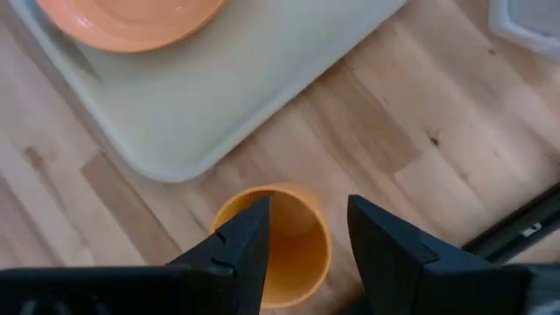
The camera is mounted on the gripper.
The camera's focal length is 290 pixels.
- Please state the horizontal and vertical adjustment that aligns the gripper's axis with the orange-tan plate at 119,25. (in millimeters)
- 186 mm to the left, 82 mm up.
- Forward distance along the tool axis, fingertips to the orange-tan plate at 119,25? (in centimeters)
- Approximately 23.1 cm.
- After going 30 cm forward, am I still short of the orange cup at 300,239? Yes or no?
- No.
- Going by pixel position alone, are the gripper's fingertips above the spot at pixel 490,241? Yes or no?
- Yes.
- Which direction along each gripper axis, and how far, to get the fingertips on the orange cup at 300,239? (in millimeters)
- 4 mm to the right, 113 mm down, 133 mm forward.
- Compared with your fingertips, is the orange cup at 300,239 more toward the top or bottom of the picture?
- Bottom.
